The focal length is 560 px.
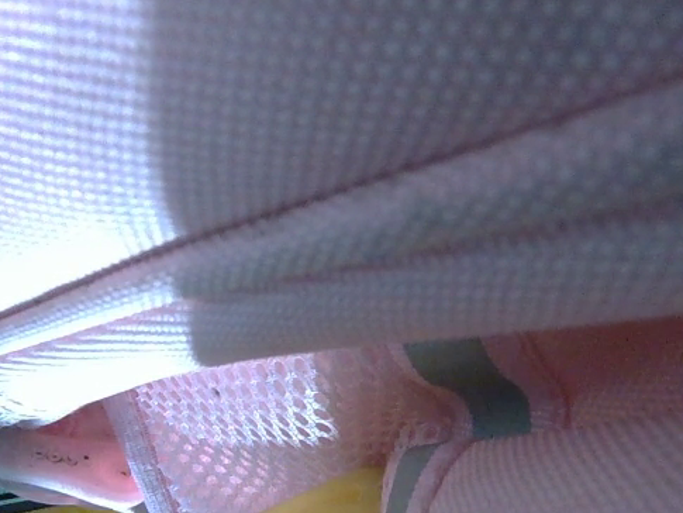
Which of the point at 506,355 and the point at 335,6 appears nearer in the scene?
the point at 335,6

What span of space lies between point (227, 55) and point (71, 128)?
23 mm

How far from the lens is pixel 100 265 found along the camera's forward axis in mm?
76

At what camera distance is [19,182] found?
0.07 metres

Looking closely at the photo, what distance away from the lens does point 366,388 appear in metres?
0.08

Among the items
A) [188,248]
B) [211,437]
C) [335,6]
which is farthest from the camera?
[211,437]

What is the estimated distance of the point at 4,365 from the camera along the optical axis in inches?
3.98

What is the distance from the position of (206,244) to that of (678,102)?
0.163 ft

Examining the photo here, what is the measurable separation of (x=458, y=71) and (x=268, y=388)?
6.1cm

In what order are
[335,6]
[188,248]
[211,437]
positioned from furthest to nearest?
[211,437] > [188,248] > [335,6]

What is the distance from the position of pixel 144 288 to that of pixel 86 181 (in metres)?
0.01

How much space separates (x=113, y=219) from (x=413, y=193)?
0.125 feet

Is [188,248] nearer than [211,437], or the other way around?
[188,248]

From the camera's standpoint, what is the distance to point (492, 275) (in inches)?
2.15

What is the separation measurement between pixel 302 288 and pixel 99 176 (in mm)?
27

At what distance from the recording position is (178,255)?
69mm

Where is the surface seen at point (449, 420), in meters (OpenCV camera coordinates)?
(0.015, 0.023, 0.077)

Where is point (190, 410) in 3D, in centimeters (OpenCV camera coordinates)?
(-2.7, 2.8, 10.1)

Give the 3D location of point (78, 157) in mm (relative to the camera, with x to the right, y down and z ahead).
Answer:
(-30, -11, 66)

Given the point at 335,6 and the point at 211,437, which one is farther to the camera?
the point at 211,437

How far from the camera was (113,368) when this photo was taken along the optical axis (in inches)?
3.49

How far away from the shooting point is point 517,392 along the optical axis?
7.2cm

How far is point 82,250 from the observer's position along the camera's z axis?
7.5 cm
